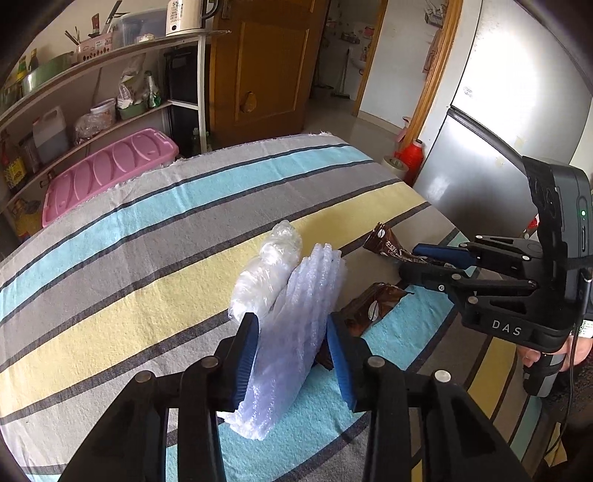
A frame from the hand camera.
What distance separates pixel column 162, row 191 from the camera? Maybe 19.7 centimetres.
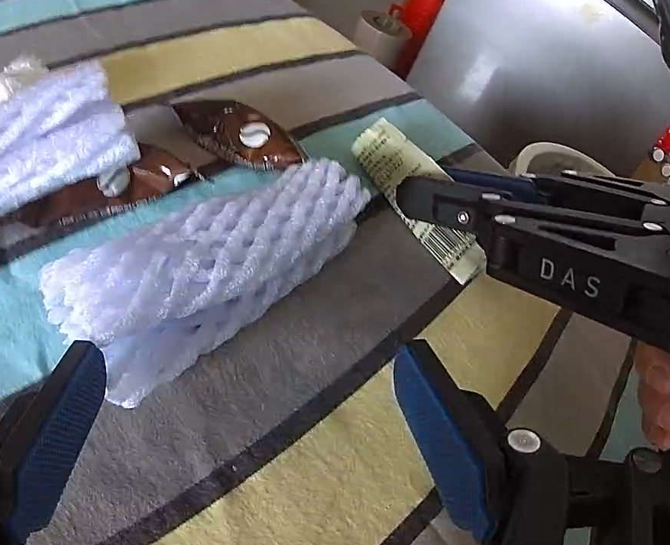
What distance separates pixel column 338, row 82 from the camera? Maybe 26.4 centimetres.
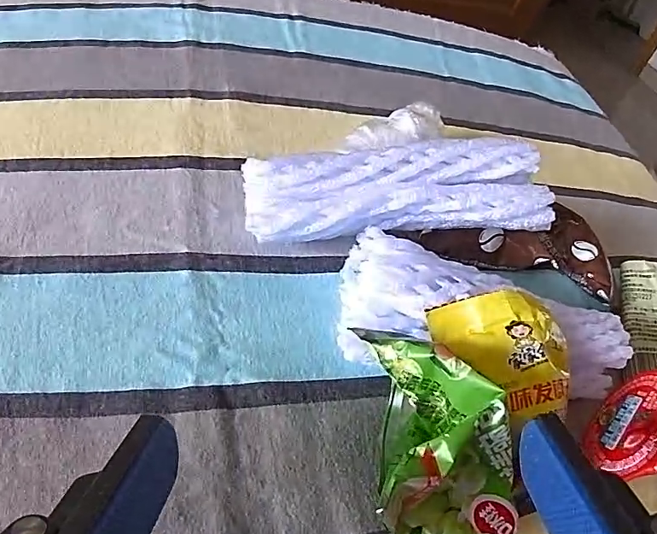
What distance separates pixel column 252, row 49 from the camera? Maybe 28.6 centimetres.
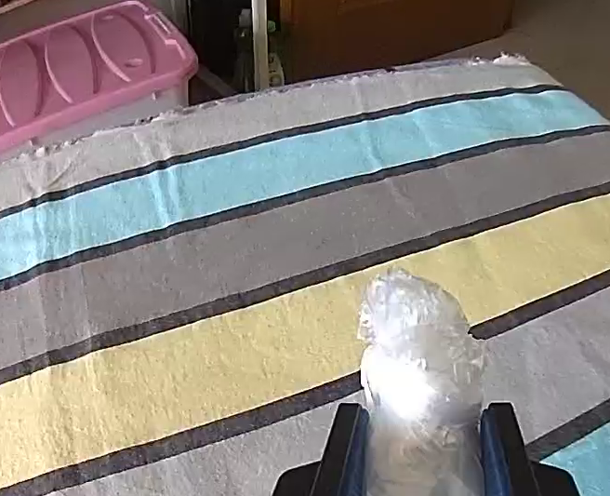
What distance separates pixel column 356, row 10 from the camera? Maybe 123.3 centimetres.
